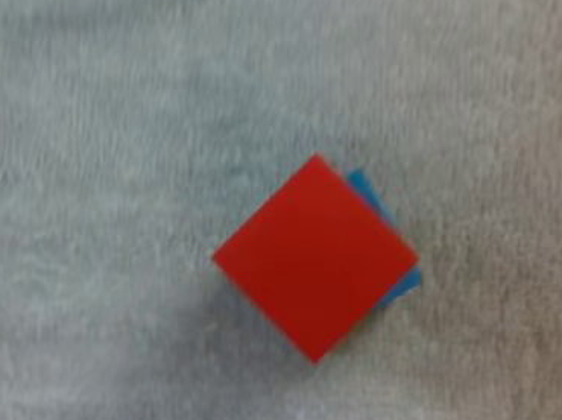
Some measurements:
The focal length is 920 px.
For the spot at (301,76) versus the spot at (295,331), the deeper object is the spot at (301,76).
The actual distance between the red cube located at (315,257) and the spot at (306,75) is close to 3.7 inches.
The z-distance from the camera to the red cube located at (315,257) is 9.4 inches.
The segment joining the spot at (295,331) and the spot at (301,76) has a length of 4.2 inches.
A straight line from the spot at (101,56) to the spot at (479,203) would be 5.4 inches long.
